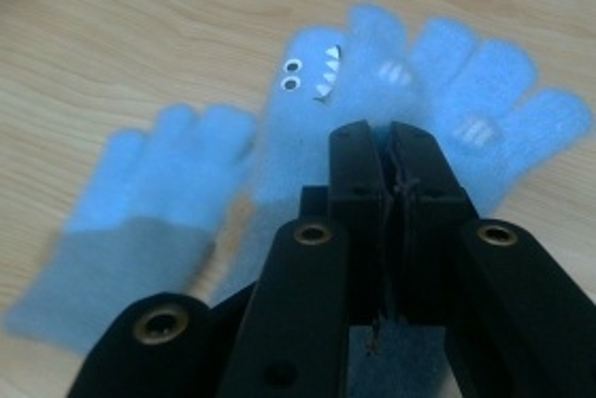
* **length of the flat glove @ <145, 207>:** 5 in
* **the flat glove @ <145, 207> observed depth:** 8 in
